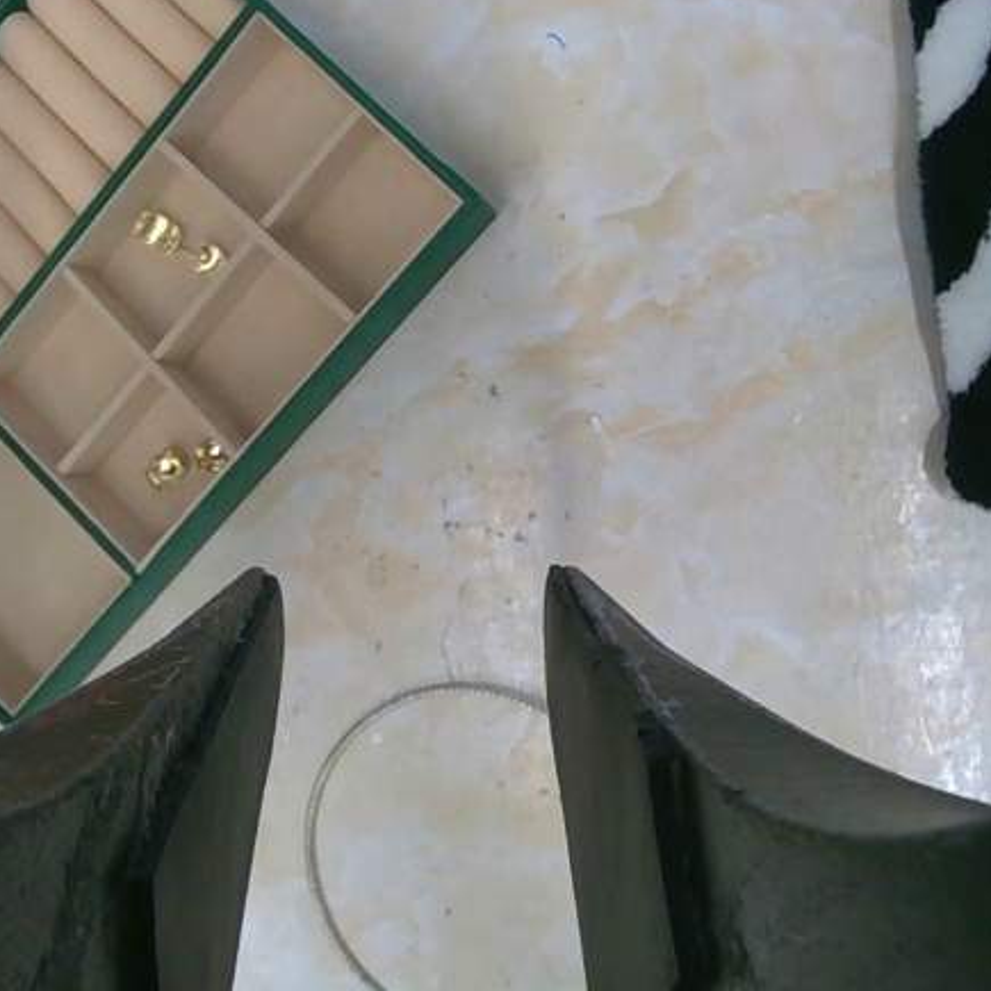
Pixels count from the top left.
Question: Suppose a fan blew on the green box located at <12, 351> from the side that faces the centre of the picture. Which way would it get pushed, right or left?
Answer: left

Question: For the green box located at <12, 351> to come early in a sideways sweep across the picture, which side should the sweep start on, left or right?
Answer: left

